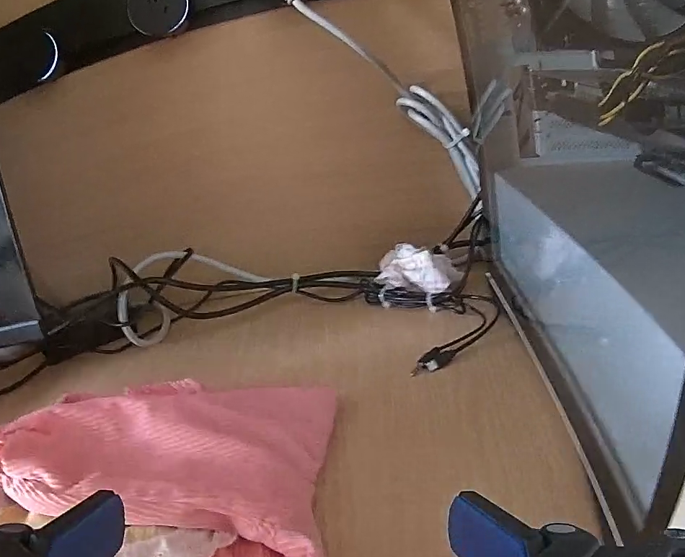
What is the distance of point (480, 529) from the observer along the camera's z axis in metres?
0.10

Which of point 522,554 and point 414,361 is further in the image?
point 414,361

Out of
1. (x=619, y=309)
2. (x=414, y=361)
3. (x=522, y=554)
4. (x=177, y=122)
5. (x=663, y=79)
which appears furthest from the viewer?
(x=177, y=122)

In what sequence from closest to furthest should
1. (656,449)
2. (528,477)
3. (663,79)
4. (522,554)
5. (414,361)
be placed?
(522,554) → (663,79) → (656,449) → (528,477) → (414,361)

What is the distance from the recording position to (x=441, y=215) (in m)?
0.54

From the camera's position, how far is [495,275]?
0.48 metres

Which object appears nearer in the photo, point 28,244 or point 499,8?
point 499,8

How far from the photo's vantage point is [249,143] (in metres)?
0.52

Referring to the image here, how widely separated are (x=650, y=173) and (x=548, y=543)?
14.9 cm

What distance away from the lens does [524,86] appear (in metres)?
0.32

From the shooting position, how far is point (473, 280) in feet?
1.64

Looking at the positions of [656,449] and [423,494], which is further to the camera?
[423,494]

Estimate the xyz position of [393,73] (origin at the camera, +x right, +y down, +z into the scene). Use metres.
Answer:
(0.051, -0.196, 0.491)

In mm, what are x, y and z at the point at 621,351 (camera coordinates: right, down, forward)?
(131, 29, 228)

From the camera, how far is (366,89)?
0.50 metres

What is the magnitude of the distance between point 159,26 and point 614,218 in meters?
0.42

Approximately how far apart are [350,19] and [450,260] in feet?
0.80

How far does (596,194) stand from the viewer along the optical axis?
0.24m

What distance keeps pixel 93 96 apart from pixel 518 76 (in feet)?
1.32

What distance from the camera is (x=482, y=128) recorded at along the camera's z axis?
0.44 metres

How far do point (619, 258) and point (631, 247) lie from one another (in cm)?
1.5

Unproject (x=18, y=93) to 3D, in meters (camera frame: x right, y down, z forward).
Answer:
(-0.331, -0.211, 0.478)

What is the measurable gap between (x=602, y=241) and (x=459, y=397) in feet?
0.56
